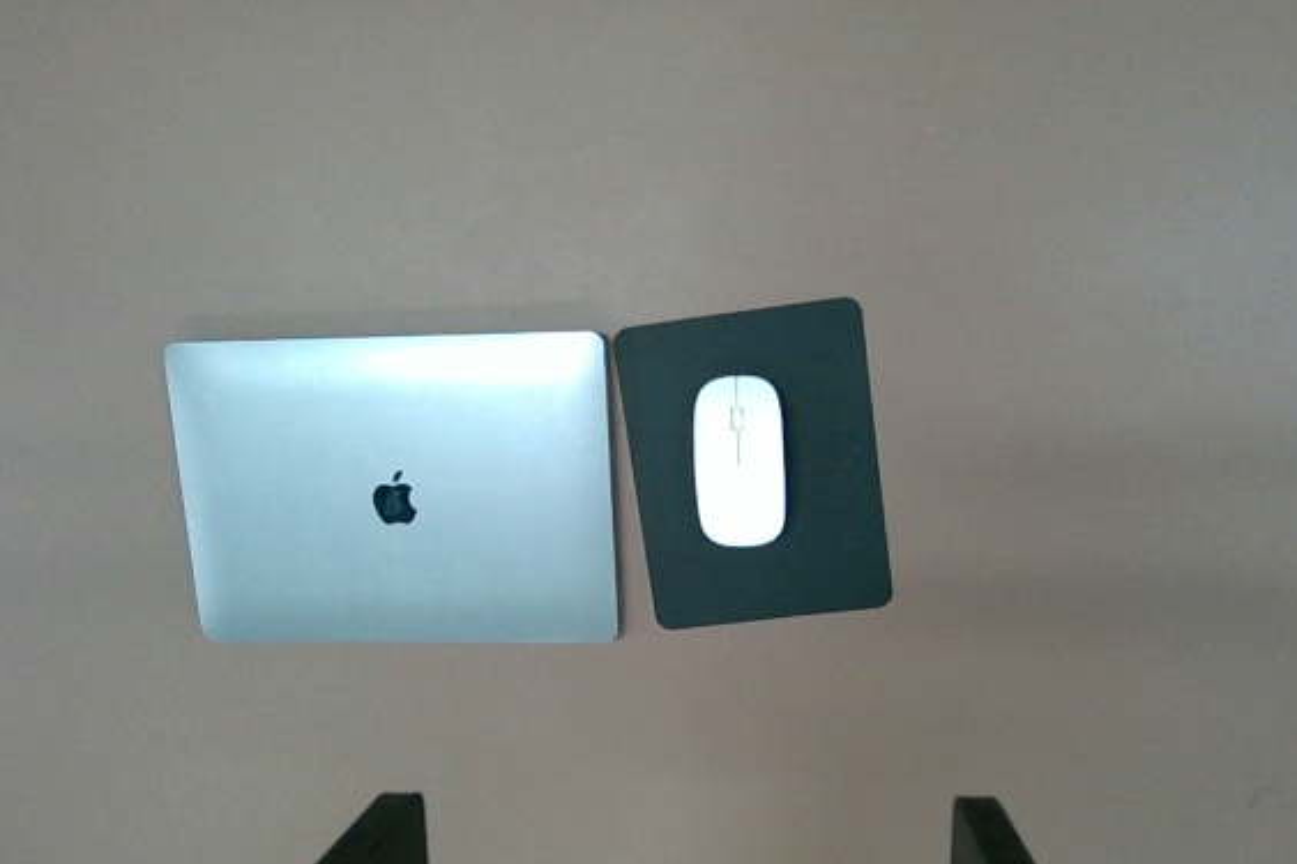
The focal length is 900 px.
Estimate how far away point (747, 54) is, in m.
0.56
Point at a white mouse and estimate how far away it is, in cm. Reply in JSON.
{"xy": [733, 415], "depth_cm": 57.4}
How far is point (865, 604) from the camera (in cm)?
61.3
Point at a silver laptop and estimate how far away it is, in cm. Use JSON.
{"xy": [392, 489], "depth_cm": 60.9}
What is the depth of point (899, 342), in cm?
58.2
